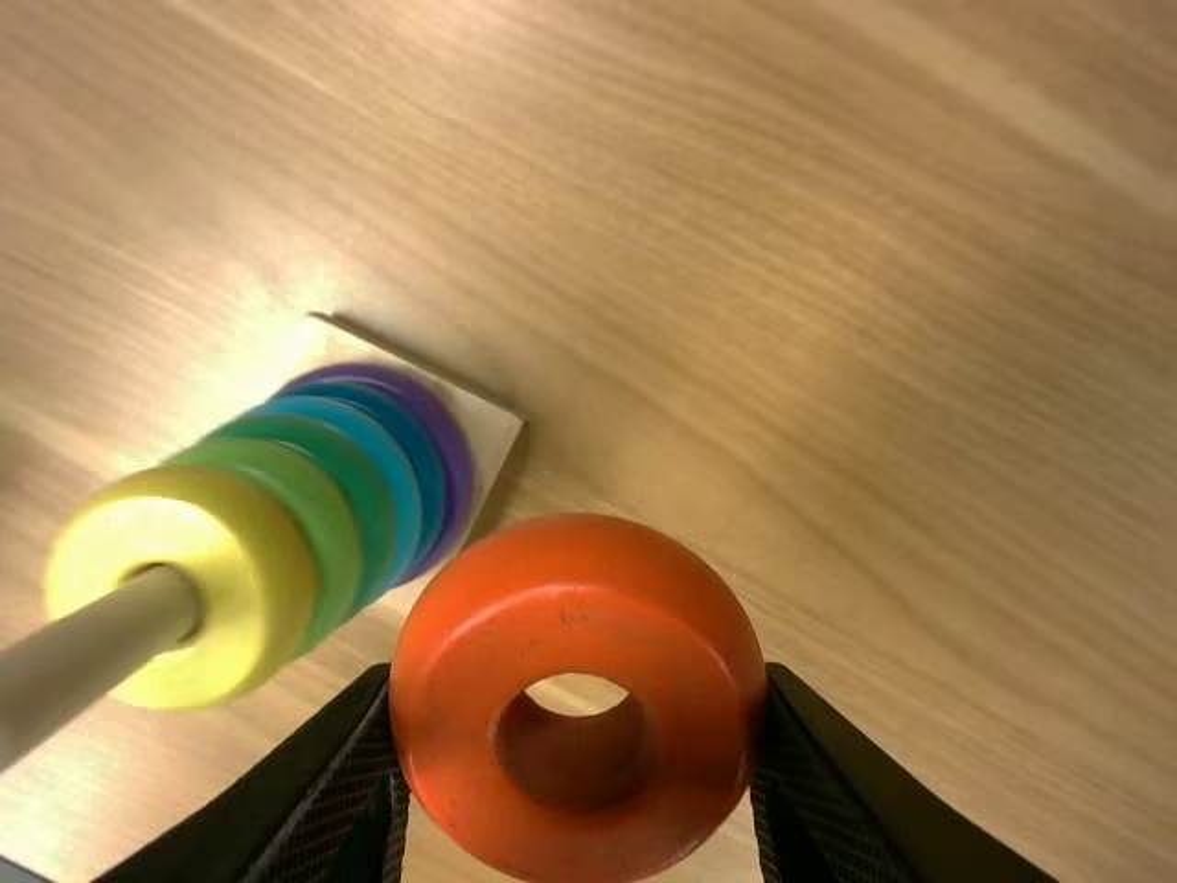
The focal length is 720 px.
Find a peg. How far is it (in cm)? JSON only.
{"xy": [94, 653], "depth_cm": 10.7}
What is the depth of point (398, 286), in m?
0.260
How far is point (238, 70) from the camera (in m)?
0.249
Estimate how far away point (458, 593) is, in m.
0.084
